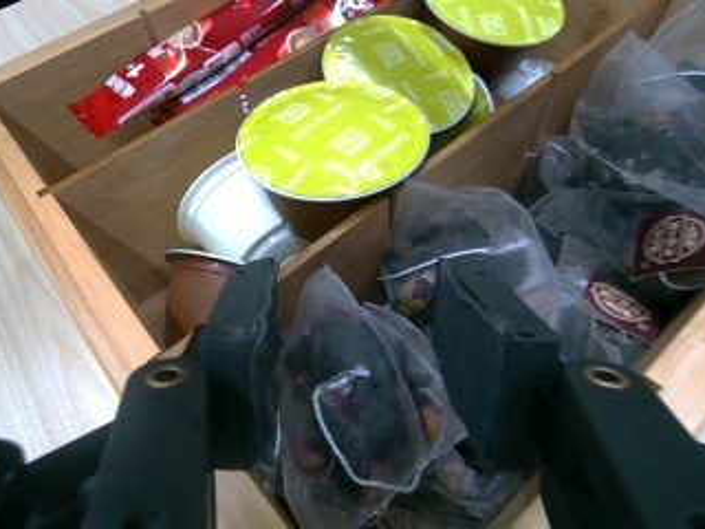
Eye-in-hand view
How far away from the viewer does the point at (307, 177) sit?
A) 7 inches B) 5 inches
B
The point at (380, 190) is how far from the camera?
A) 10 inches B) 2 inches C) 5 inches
C
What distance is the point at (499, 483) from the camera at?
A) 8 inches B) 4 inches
B
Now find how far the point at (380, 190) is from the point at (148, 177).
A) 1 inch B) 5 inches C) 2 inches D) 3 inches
D
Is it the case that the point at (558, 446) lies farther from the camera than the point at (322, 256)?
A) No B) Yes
A
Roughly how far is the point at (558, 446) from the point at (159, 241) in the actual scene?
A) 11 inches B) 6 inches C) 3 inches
B
